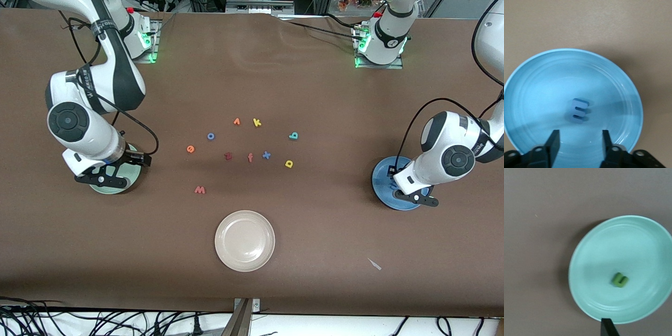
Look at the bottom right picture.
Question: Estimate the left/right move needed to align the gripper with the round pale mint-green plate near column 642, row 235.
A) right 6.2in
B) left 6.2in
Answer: A)

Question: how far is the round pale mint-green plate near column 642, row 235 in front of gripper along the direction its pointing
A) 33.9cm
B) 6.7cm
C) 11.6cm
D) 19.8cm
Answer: D)

